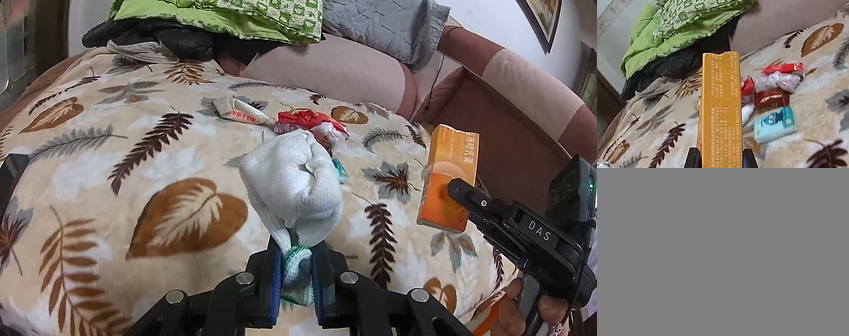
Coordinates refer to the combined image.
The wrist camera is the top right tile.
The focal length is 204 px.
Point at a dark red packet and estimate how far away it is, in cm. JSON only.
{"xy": [772, 100], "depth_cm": 38.4}
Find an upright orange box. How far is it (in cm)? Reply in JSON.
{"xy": [721, 137], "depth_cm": 10.7}
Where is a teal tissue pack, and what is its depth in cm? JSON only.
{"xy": [775, 124], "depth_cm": 33.2}
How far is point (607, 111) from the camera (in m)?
1.269
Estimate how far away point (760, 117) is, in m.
0.396
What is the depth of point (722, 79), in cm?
11.2
